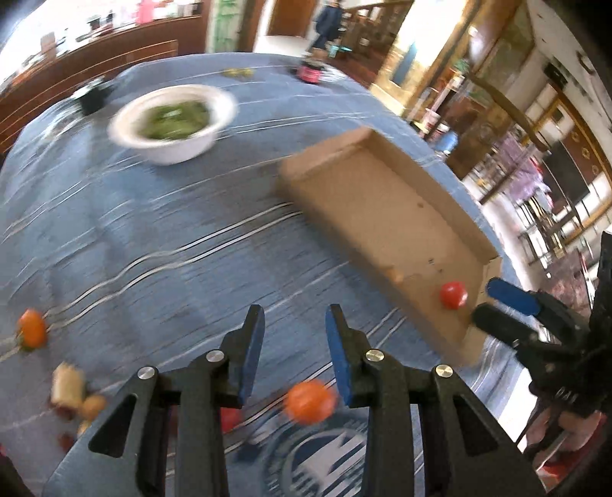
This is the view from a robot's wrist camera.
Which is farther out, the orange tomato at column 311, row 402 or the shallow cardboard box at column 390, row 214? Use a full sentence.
Of the orange tomato at column 311, row 402 and the shallow cardboard box at column 390, row 214, the more remote from the camera is the shallow cardboard box.
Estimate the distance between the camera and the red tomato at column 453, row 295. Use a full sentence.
The distance between the lens and the red tomato at column 453, row 295 is 0.221 meters.
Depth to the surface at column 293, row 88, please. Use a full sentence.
In this image, the depth of the surface at column 293, row 88 is roughly 0.404 meters.
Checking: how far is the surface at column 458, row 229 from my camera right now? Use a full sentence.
Seen from the camera, the surface at column 458, row 229 lies at a depth of 0.307 meters.
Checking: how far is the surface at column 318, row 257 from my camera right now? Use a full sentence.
The depth of the surface at column 318, row 257 is 0.229 meters.
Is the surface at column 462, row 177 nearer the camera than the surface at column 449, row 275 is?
Nope
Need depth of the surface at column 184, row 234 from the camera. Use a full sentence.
From the lens, the surface at column 184, row 234 is about 0.206 meters away.
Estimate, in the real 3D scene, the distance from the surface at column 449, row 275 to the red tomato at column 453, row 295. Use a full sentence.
The estimated distance from the red tomato at column 453, row 295 to the surface at column 449, row 275 is 0.053 meters.
